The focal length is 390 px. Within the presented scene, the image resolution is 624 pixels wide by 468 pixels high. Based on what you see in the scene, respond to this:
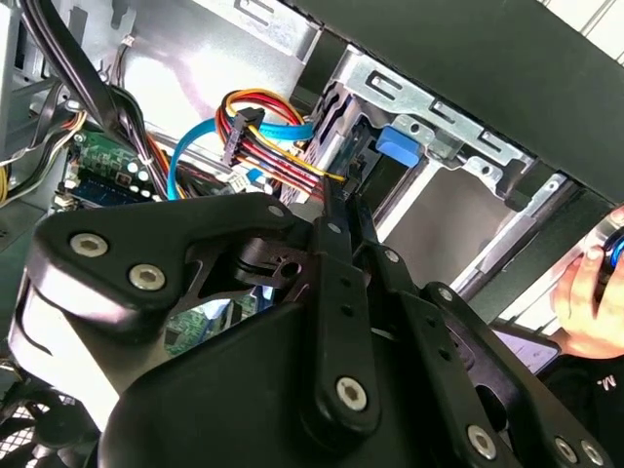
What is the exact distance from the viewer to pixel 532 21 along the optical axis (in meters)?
0.114

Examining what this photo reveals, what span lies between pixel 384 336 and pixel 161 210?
0.063 metres

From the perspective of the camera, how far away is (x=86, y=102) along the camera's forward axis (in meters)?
0.177

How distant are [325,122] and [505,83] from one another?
0.096 metres

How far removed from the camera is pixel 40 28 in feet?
0.498

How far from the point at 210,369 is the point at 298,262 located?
0.182 ft

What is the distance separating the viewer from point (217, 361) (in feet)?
0.229

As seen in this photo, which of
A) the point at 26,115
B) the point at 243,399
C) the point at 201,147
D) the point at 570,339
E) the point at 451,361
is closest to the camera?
the point at 243,399

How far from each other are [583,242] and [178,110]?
392 mm

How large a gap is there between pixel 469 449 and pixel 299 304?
0.148 feet

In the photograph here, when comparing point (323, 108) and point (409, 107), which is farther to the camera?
point (323, 108)

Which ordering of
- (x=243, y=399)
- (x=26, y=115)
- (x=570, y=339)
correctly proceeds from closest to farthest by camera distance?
1. (x=243, y=399)
2. (x=26, y=115)
3. (x=570, y=339)

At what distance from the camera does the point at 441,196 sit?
25.6 cm

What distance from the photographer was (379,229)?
6.92 inches

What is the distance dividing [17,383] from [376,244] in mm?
370

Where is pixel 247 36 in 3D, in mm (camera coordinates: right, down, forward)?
(-45, -137, 271)

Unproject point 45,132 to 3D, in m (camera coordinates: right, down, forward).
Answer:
(-0.156, -0.058, 0.225)

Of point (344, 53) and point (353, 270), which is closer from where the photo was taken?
point (353, 270)

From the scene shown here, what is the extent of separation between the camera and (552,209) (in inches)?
6.00

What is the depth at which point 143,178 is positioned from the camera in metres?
0.301

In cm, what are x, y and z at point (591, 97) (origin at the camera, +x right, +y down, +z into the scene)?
(9.3, -4.4, 12.7)

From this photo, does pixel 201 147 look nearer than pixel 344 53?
No

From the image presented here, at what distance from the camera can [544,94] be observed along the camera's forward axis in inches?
4.96
